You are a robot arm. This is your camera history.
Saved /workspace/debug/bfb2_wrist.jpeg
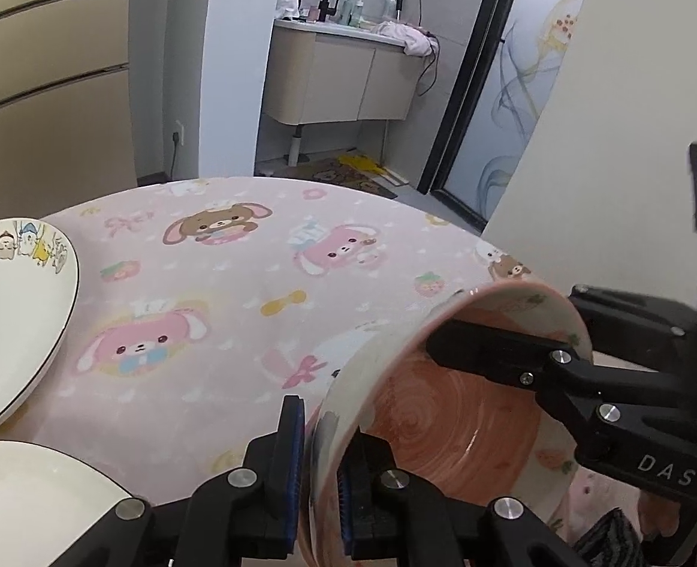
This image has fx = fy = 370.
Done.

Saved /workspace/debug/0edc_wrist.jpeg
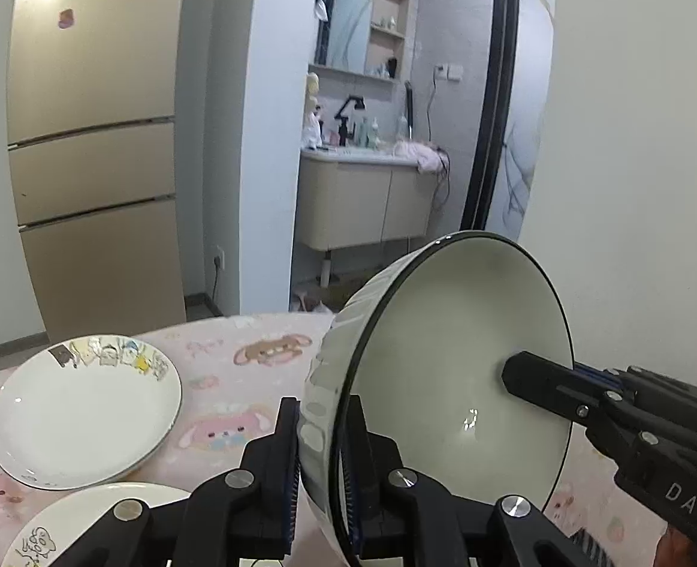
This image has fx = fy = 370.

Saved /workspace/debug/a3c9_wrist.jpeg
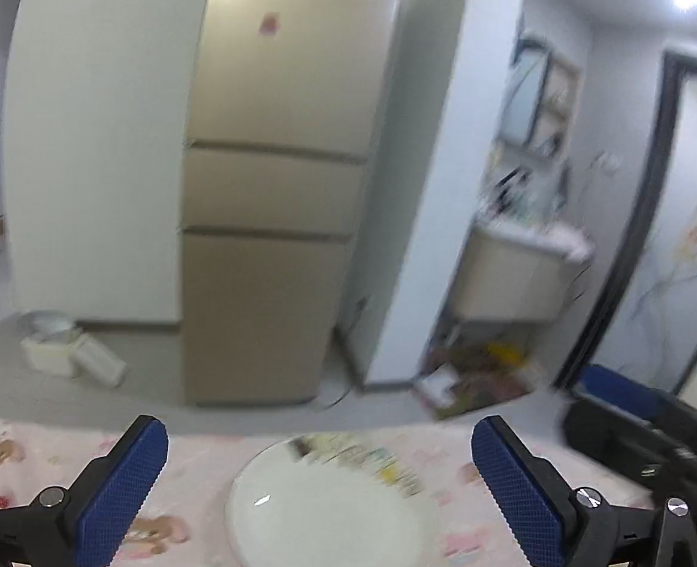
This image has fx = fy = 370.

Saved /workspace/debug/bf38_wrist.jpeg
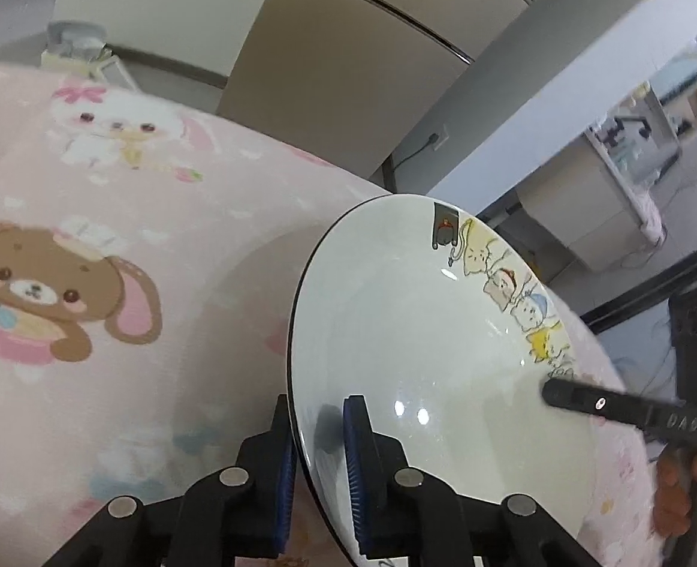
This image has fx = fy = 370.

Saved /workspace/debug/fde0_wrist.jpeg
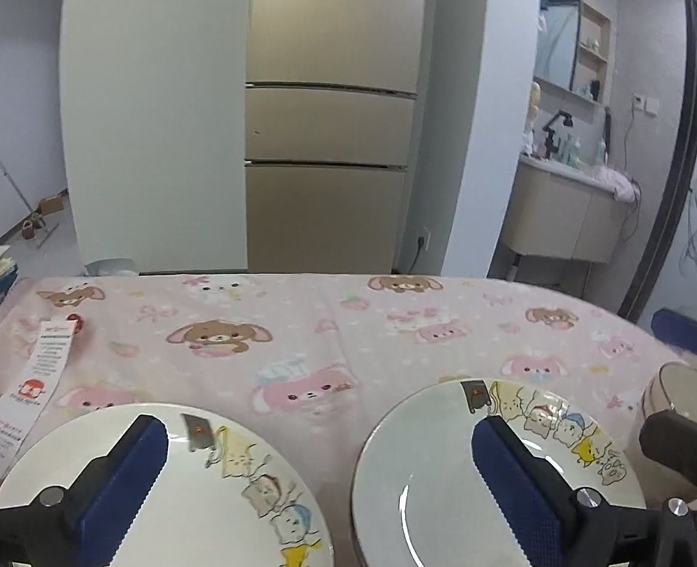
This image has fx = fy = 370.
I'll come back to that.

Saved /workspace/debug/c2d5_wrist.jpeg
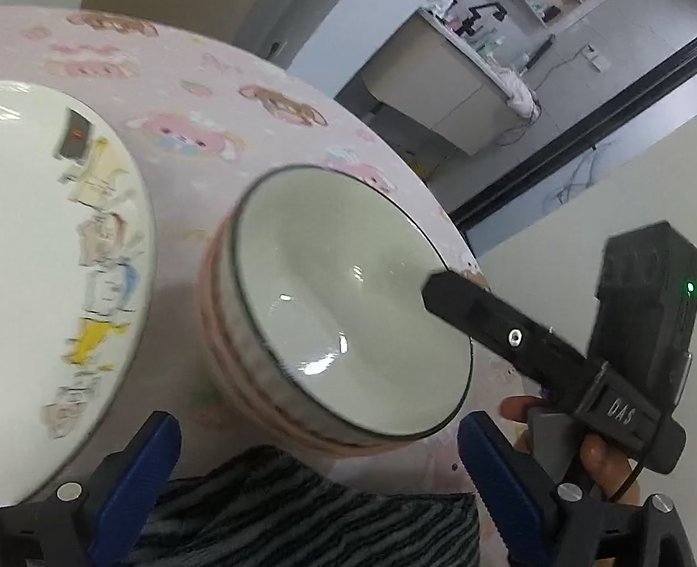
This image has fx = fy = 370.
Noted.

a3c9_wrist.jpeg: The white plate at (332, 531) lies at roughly 12.0 inches from the camera.
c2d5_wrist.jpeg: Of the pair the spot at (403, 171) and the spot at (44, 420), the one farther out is the spot at (403, 171).
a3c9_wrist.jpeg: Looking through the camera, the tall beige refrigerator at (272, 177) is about 38.8 inches away.
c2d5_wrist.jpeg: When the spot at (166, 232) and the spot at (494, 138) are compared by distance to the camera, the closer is the spot at (166, 232).
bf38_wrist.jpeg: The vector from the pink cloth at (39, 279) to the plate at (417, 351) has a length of 6.3 inches.
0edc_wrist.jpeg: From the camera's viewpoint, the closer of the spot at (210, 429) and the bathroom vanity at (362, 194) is the spot at (210, 429).
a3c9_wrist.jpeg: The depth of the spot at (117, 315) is 60.6 inches.
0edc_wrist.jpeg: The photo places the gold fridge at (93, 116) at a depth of 30.4 inches.
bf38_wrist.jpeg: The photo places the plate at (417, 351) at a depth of 6.7 inches.
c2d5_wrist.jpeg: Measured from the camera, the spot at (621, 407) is 4.4 inches away.
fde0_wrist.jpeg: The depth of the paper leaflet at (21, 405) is 8.0 inches.
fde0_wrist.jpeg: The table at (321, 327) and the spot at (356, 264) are 38.2 inches apart.
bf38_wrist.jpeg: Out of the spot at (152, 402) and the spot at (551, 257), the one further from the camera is the spot at (551, 257).
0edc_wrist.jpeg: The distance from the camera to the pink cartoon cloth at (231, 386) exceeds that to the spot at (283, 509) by 11.3 inches.
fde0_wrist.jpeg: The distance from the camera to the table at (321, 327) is 14.1 inches.
